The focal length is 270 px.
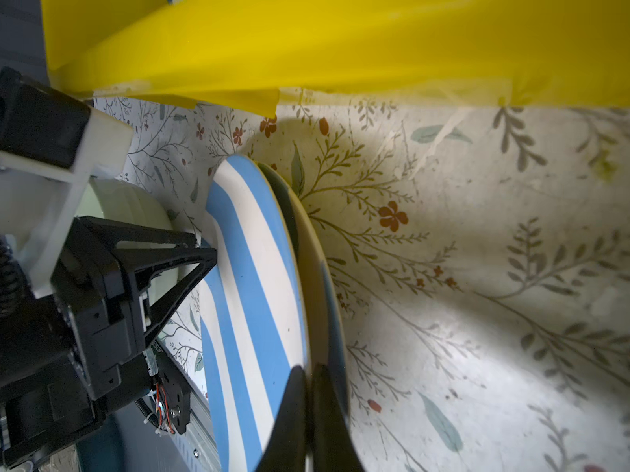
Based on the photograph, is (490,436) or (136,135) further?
(136,135)

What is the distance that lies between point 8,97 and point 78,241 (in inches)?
3.04

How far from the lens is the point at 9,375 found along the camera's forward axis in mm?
128

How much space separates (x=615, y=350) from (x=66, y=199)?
0.227m

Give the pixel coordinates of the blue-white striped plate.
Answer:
[249,286]

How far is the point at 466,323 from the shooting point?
11.5 centimetres

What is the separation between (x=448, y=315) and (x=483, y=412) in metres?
0.040

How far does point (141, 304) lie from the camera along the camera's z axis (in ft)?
0.542

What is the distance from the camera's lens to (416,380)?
132 millimetres

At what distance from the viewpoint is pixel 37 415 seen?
0.265 m

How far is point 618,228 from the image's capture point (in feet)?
0.276

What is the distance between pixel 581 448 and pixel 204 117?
0.286 m

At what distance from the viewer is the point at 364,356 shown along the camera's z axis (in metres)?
0.150

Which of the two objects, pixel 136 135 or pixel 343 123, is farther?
pixel 136 135

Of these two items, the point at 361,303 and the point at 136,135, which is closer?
the point at 361,303

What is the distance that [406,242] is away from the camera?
0.418ft

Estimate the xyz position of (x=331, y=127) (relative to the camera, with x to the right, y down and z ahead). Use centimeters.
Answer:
(0.9, -5.6, 14.6)

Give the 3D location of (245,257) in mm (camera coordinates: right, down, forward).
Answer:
(-41, 12, 156)
